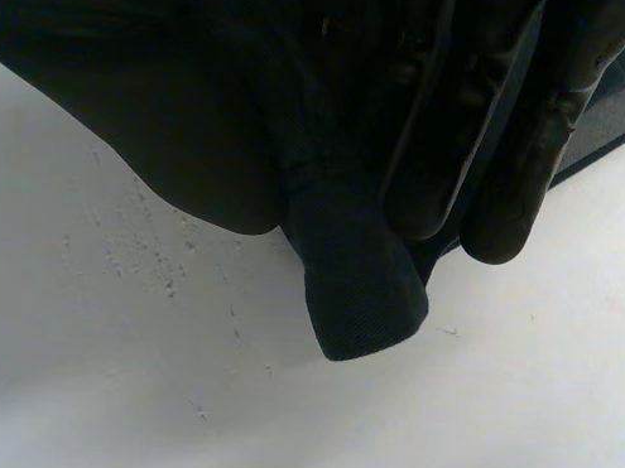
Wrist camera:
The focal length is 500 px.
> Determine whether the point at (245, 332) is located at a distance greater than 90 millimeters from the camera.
yep
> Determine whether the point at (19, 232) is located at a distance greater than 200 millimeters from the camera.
nope
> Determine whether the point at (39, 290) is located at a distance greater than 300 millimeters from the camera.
nope
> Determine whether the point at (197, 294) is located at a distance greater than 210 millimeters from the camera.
nope
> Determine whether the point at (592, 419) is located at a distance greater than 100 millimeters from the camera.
yep
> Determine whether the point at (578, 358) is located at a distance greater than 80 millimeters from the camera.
yep
